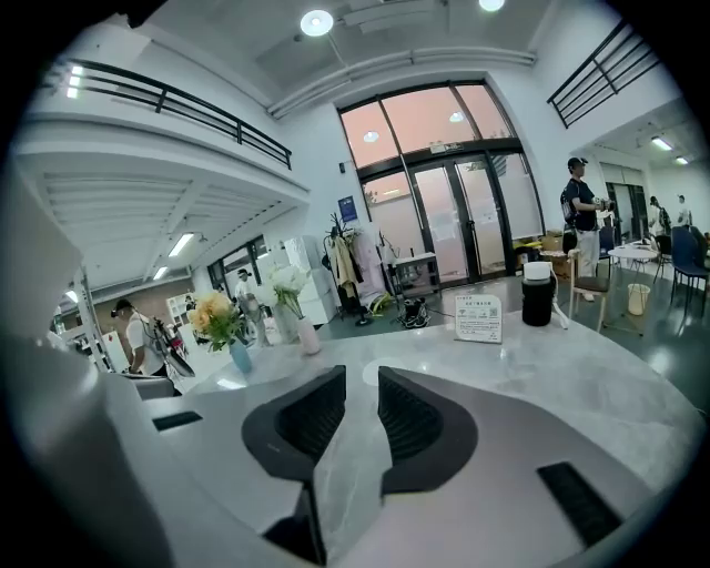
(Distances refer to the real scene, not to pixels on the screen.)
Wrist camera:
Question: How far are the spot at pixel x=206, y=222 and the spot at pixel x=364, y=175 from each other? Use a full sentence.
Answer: Measured in 3D, the distance from the spot at pixel x=206, y=222 to the spot at pixel x=364, y=175 is 129.6 in.

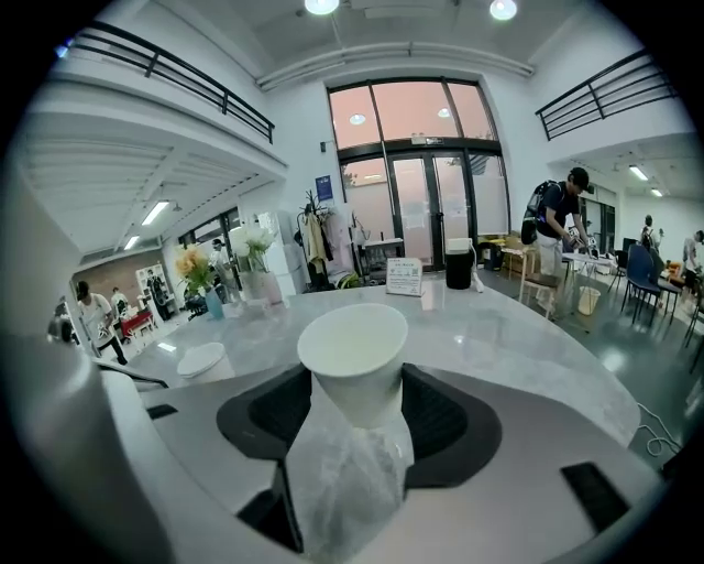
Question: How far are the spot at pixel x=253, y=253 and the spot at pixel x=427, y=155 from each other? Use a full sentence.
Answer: Measured in 3D, the distance from the spot at pixel x=253, y=253 to the spot at pixel x=427, y=155 is 144.7 in.

